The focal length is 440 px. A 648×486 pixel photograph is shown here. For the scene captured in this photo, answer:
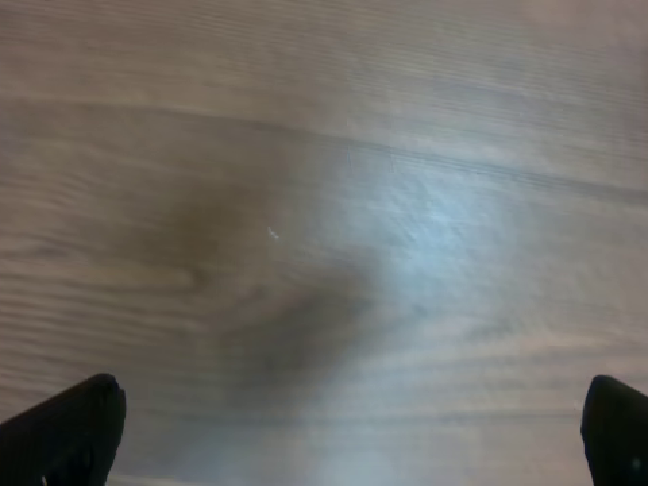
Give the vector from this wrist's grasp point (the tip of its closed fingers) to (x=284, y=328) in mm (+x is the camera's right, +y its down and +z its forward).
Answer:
(-27, 15, 157)

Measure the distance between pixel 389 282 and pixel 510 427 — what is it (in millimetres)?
115

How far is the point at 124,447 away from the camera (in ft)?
0.297

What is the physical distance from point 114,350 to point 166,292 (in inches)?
1.75

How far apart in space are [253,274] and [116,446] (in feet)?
0.541

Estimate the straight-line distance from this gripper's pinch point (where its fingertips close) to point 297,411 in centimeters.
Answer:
17.3

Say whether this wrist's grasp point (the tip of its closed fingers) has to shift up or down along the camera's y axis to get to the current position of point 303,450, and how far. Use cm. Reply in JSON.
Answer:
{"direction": "down", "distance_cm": 8.7}

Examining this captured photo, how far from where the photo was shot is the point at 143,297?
252 millimetres

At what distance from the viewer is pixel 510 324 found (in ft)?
0.828

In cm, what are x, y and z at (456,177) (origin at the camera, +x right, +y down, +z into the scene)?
(7.7, -3.8, 24.9)

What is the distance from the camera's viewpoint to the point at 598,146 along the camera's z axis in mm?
248

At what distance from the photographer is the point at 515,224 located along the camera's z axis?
0.250 metres

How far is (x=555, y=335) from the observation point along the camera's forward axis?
0.829 feet

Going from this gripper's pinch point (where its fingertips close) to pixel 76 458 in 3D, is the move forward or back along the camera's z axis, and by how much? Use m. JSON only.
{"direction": "back", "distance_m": 0.017}

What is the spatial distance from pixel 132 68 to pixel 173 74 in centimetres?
2.2

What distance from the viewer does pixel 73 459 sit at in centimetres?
7.7

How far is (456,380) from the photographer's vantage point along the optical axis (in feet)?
0.833

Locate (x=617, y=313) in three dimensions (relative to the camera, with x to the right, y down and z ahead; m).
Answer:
(0.177, 0.043, 0.252)

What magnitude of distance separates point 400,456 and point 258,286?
0.131 meters

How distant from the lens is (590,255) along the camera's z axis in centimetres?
25.1

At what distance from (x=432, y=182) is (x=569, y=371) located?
0.140 meters

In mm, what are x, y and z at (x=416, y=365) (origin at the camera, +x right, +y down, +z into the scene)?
(54, 71, 253)
